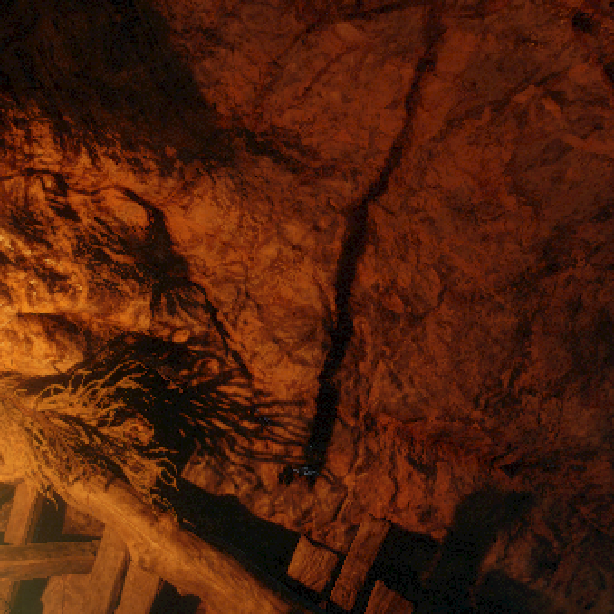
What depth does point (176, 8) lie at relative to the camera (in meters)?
3.57

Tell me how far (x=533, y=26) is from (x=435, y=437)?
99.1 inches

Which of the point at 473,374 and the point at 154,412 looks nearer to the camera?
the point at 473,374

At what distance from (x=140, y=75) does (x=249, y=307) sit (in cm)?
165

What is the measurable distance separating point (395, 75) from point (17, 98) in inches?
85.6

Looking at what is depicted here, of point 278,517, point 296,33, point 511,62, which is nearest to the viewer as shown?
point 511,62

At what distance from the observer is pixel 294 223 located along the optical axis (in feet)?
12.0

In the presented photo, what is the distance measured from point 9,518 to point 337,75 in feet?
12.8

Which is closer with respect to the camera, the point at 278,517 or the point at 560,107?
the point at 560,107

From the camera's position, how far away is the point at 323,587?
12.0 feet

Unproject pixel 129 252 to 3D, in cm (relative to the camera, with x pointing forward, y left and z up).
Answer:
(366, 117, 36)

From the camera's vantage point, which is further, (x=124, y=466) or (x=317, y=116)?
(x=317, y=116)

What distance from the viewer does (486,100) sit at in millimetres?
3433

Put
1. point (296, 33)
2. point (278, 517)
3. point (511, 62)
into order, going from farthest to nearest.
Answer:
1. point (278, 517)
2. point (296, 33)
3. point (511, 62)

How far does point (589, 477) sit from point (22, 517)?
151 inches

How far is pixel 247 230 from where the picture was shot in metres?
3.66

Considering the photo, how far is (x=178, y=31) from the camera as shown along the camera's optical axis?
3606mm

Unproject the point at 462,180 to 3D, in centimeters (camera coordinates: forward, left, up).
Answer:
(358, -92, 78)

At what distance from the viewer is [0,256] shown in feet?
10.9

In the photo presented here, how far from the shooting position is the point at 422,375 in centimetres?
374

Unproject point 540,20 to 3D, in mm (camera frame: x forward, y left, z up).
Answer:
(3247, -1262, 1580)

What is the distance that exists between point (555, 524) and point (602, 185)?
212cm

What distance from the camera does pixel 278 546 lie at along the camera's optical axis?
422 centimetres
